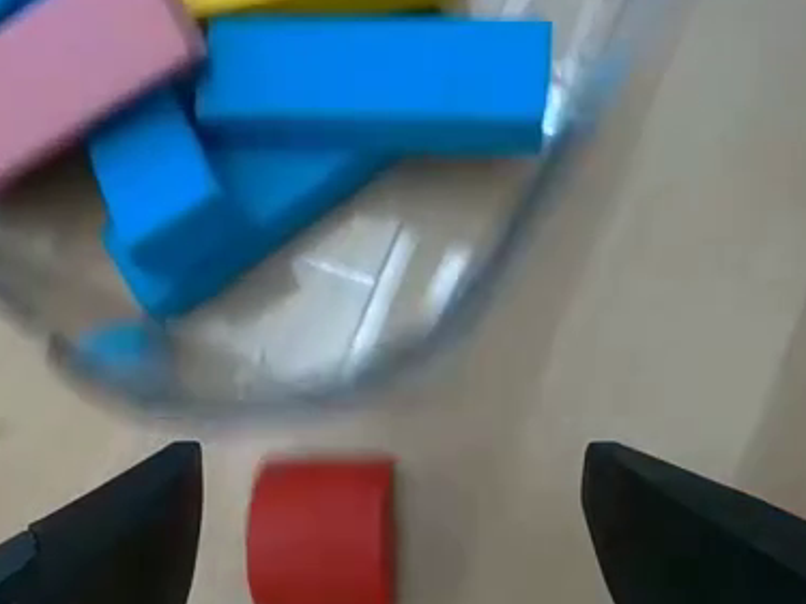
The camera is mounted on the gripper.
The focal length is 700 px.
> Up or down, in the image from the gripper's camera, to point the fingers at the small red block seen at <321, 534>?
down
> How far apart sideways are the gripper tips and the small red block seen at <321, 534>, and in what direction (mm)?
left by 11 millimeters
> Tell me how far into the scene the small red block seen at <321, 534> sits, measured from the camera. I need it in mm.
about 142 millimeters
